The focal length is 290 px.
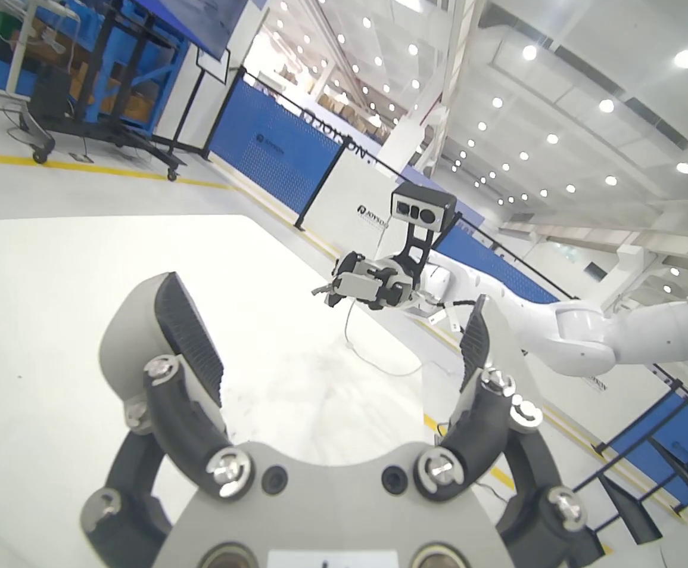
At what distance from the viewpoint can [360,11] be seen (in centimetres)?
454.7

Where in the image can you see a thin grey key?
(317, 291)

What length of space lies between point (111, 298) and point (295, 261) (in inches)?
17.31

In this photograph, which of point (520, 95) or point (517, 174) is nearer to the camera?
point (520, 95)

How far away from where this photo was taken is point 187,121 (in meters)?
3.109

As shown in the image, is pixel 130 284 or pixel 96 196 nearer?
pixel 130 284

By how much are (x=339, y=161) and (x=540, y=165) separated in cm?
469.1

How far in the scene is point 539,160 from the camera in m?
5.432

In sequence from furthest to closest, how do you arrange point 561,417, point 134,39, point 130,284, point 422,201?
1. point 561,417
2. point 134,39
3. point 130,284
4. point 422,201

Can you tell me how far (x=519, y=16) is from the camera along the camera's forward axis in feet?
10.065

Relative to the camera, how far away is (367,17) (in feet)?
15.209

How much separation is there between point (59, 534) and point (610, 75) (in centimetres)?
494.9

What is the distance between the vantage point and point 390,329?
9.524ft

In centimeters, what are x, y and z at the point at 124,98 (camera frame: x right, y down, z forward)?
(-171.9, -145.3, 208.1)

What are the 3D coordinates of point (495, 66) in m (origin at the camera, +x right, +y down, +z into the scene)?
(2.297, -3.287, 4.120)

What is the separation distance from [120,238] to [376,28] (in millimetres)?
6251

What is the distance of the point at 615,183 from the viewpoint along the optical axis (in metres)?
4.624

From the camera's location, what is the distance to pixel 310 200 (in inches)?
139.11
